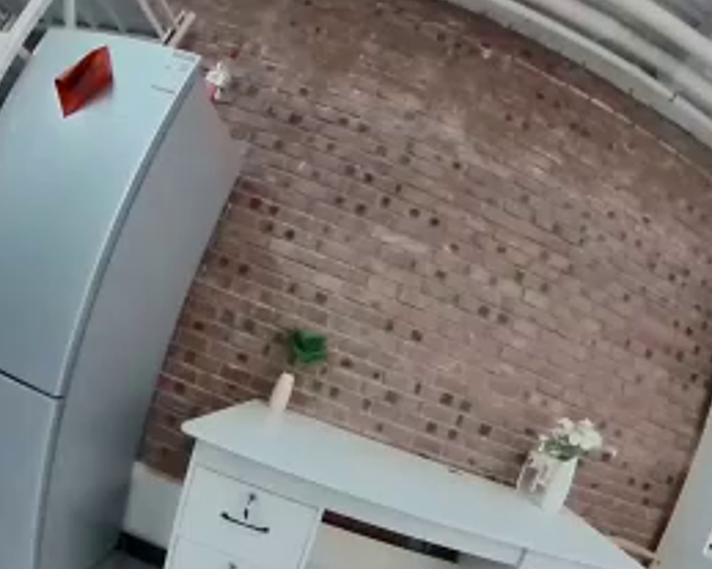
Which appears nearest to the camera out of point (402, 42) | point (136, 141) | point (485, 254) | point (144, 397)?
point (136, 141)

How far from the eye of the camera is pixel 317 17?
173.0 cm

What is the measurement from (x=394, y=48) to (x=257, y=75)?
558mm

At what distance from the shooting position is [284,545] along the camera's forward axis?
0.851 meters

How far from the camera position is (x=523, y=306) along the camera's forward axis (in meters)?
1.502

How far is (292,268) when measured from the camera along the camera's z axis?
1.537 m

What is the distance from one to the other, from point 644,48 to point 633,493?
6.310 ft

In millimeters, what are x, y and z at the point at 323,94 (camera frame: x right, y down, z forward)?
(-142, -748, 1658)

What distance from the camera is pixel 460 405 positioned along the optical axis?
1.440 metres

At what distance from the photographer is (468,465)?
55.04 inches

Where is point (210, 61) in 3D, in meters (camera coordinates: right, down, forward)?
(-0.611, -0.928, 1.701)

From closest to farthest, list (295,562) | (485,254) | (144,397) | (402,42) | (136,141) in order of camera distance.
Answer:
(295,562) → (136,141) → (144,397) → (485,254) → (402,42)

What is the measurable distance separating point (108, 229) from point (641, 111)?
210.4 cm

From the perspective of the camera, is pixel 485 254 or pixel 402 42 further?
pixel 402 42

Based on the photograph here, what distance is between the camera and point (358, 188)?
62.47 inches

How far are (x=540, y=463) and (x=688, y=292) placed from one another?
105.5 cm

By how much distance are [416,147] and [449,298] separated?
0.601 m

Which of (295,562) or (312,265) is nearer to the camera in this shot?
(295,562)

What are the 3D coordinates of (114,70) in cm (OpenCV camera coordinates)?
(-60.5, -54.8, 98.5)

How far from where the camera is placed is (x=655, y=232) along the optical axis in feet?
5.098

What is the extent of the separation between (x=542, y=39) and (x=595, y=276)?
1099 mm

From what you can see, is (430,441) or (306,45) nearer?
(430,441)

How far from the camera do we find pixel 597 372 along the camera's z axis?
145.2cm
